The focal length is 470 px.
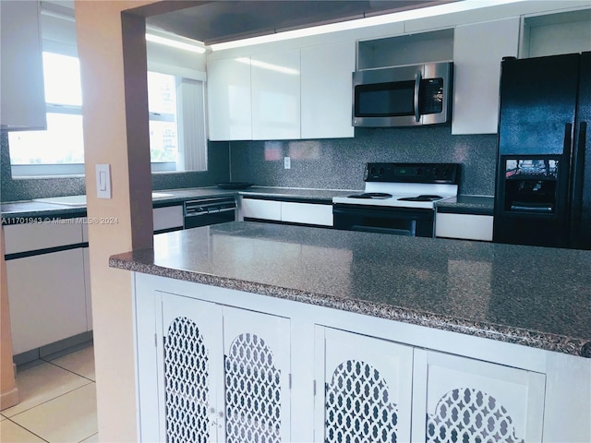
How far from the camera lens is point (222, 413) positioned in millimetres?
1382

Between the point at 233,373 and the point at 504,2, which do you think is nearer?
the point at 233,373

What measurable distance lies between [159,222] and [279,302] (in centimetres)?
233

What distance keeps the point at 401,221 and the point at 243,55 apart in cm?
214

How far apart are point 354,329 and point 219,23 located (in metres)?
0.98

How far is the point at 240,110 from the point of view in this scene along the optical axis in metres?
4.26

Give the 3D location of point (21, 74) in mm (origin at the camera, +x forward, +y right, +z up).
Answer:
(2387, -1403, 755)

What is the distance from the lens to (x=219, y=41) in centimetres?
160

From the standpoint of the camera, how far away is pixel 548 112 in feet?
8.54

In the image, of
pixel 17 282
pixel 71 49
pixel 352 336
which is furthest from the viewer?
pixel 71 49

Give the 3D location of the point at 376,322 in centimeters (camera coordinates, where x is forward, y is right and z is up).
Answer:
(111, 19, -24)

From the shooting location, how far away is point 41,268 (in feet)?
9.18

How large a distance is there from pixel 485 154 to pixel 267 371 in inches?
110

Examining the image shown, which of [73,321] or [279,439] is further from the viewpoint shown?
[73,321]

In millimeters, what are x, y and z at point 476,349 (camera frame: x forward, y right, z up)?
(979, 381, -269)

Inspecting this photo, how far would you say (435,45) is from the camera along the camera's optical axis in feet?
11.8

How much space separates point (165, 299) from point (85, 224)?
178 centimetres

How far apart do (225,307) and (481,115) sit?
8.23 feet

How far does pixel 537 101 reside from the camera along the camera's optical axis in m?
2.63

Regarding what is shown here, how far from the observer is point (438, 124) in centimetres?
328

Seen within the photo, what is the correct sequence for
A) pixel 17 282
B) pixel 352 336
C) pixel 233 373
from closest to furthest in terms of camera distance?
pixel 352 336, pixel 233 373, pixel 17 282

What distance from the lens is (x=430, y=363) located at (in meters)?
1.04

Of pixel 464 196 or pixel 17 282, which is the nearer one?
pixel 17 282
